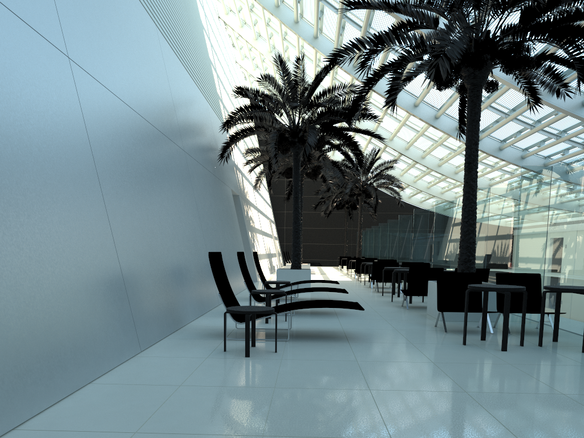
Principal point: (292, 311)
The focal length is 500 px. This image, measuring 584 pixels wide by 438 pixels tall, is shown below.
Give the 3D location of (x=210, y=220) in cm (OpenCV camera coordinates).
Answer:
(-191, -212, 1162)

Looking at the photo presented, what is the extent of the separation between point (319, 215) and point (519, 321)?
31.3 m

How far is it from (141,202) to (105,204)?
1.29 m

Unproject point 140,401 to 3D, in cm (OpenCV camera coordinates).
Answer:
(-118, 70, 386)

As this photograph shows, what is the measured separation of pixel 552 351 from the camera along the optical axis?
240 inches

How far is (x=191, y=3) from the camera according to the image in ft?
52.7

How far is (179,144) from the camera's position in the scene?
998cm

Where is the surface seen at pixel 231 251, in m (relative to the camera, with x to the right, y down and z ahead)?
(-1.69, -1.69, 13.97)

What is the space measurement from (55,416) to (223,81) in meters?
20.9

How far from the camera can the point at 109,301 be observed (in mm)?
5106

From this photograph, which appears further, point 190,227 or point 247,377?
point 190,227

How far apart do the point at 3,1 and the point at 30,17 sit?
0.46m

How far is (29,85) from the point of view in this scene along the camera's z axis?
172 inches

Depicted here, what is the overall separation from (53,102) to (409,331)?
543 cm

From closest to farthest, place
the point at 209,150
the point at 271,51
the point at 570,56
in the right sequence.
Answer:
1. the point at 570,56
2. the point at 209,150
3. the point at 271,51

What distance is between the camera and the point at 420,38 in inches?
316

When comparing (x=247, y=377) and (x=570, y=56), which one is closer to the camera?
(x=247, y=377)

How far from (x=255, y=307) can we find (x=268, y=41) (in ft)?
74.2

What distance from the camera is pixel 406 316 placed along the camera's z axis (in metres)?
9.28

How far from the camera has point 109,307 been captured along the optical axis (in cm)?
508

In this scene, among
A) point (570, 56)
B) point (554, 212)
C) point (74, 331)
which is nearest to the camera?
point (74, 331)

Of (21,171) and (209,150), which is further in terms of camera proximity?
(209,150)

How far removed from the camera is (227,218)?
1435 cm
